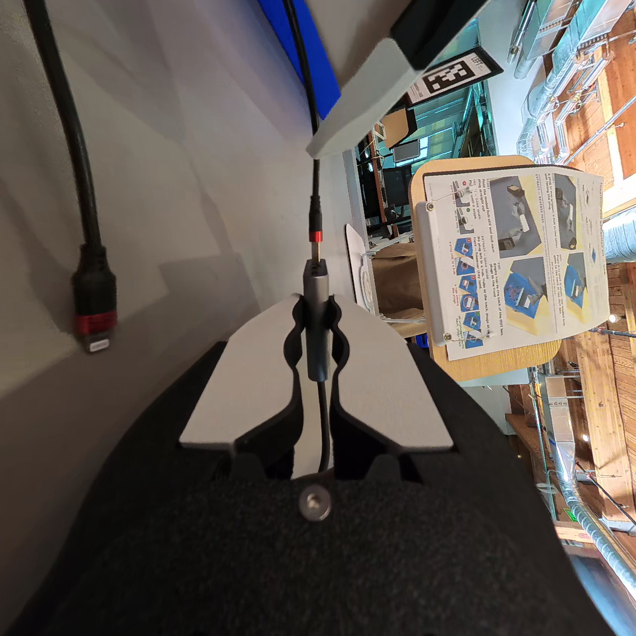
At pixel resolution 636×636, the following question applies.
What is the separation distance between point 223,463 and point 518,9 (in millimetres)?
7036

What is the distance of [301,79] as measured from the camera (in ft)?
1.115

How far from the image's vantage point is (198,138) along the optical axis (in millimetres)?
146

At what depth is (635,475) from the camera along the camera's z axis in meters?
3.685

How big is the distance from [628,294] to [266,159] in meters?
4.645

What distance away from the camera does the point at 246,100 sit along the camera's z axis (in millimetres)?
203

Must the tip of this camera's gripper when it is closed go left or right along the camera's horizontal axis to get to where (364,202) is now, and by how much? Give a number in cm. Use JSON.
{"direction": "right", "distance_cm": 47.3}

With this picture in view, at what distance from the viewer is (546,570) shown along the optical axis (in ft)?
0.146

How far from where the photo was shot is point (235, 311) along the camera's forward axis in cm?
15.5

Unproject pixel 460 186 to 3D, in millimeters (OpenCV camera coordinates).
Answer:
(220, -202, 410)

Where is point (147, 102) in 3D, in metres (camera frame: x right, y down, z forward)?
(-0.076, -0.096, 0.119)

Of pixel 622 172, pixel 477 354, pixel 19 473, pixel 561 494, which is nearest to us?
pixel 19 473

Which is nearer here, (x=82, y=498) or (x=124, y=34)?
(x=82, y=498)

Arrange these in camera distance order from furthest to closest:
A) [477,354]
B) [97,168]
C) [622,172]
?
[622,172]
[477,354]
[97,168]

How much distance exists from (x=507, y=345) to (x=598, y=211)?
0.371m

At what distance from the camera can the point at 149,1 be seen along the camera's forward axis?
0.418 feet

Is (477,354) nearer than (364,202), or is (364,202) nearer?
(477,354)

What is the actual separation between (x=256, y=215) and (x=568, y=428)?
610.3 centimetres

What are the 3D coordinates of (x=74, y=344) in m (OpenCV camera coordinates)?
(-0.074, 0.008, 0.081)

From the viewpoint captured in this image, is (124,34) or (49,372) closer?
(49,372)

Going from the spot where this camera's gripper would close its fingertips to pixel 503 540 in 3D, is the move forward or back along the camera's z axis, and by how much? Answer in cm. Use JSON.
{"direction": "back", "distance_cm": 9.9}

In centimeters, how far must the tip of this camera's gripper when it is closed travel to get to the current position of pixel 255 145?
14.5

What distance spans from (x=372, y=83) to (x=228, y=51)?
0.165 m

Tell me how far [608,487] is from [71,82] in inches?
250.02

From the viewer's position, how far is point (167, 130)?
127 mm

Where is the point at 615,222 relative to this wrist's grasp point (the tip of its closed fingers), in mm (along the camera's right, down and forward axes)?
(2745, -871, 2314)

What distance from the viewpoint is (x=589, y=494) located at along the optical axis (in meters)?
4.227
